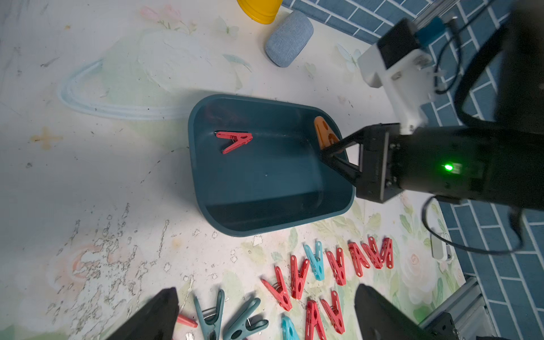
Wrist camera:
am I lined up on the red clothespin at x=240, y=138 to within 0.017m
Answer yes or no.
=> no
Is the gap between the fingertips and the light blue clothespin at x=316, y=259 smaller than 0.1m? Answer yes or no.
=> no
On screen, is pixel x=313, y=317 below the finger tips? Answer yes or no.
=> yes
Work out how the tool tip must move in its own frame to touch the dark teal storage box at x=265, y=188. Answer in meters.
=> 0.001m to the left, 0.058m down, 0.203m forward
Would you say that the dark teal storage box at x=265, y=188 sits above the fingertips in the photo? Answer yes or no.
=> yes
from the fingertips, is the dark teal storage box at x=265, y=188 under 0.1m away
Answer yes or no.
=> no
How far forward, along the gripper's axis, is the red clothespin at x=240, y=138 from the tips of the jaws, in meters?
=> 0.228m
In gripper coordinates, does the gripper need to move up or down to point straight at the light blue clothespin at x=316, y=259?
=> down
